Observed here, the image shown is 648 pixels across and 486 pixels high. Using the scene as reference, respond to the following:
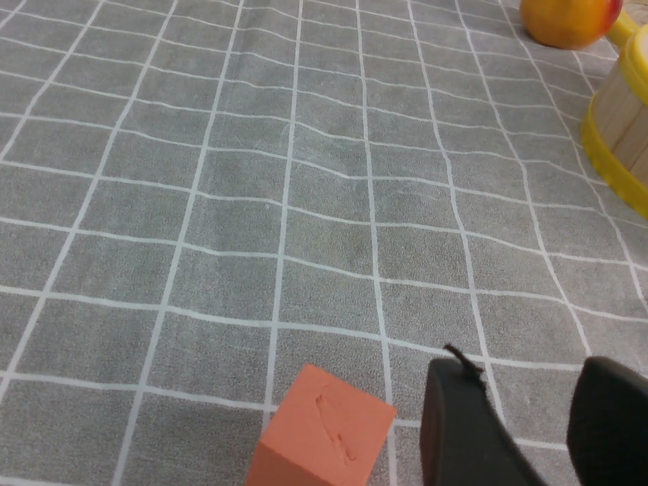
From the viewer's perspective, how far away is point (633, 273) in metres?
0.349

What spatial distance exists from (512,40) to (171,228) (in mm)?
399

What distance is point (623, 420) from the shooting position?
0.101m

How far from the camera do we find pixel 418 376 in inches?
10.21

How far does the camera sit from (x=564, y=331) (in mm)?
302

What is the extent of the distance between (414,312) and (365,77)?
0.224 metres

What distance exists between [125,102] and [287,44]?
0.151 meters

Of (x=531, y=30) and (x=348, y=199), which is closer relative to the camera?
(x=348, y=199)

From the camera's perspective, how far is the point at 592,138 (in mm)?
430

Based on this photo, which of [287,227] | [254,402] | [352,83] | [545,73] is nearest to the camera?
[254,402]

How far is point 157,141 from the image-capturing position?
0.336 meters

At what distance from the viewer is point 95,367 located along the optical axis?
0.739ft

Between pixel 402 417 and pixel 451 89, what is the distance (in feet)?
0.968

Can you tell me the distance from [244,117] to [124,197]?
10.7cm

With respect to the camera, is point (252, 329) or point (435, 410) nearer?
point (435, 410)

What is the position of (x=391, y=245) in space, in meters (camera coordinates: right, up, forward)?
(0.035, -0.001, 0.318)

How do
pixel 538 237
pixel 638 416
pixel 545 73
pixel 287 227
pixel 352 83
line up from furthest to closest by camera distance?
pixel 545 73 → pixel 352 83 → pixel 538 237 → pixel 287 227 → pixel 638 416

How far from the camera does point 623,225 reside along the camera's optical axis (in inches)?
15.05

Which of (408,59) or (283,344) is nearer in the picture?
(283,344)

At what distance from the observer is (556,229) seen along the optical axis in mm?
362

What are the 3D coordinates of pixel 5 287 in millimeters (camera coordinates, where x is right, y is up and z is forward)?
(-129, -18, 241)

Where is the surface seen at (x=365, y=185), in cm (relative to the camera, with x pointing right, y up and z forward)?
(2.4, 3.3, 35.0)

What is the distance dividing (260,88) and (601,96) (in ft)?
0.775
